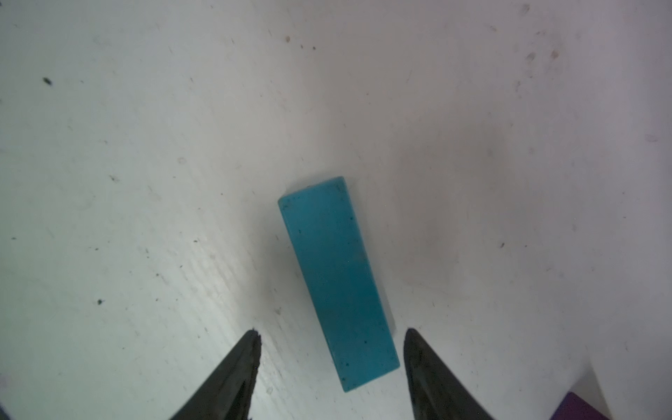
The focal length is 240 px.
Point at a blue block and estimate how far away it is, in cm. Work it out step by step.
Position in the image: (318, 215)
Endpoints: (309, 187), (374, 378)
Apparent size = √((374 - 309)² + (378 - 187)²) = 202 px
True size ≈ 9.1 cm
Distance from the camera = focal length · true size / apparent size = 240 · 9.1 / 202 = 10.8 cm
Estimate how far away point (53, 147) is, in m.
0.091
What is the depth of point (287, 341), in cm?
11.6
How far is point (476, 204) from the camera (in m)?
0.125
